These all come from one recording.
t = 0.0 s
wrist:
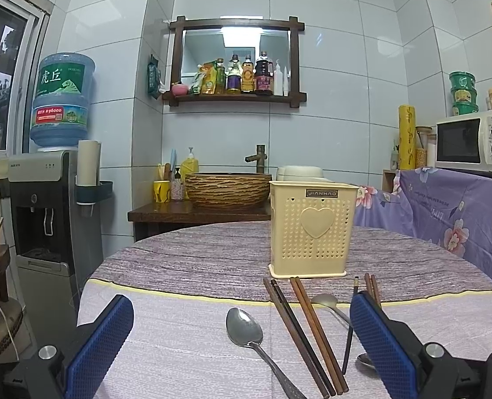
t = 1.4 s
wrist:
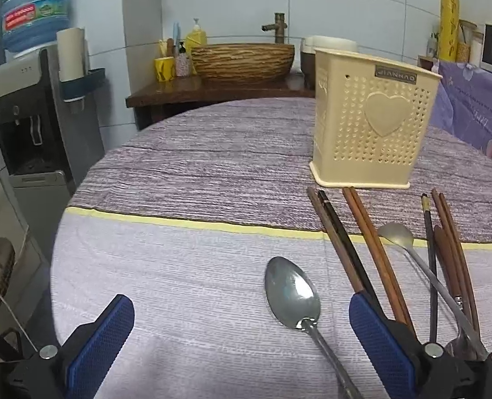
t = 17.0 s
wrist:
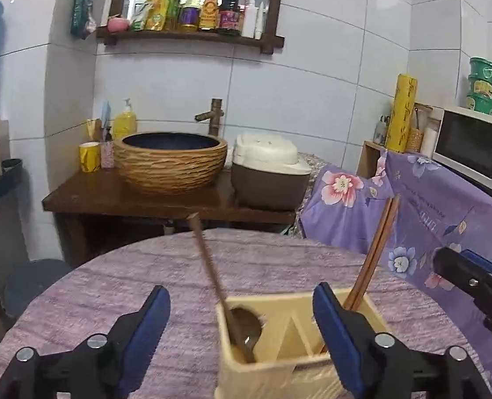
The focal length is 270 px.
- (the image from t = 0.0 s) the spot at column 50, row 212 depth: 0.810 meters
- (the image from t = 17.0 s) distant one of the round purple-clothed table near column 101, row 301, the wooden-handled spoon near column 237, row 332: The round purple-clothed table
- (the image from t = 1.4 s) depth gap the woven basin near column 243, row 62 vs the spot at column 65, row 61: 0.198 meters
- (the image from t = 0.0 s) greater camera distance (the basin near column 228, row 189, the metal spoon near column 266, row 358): The basin
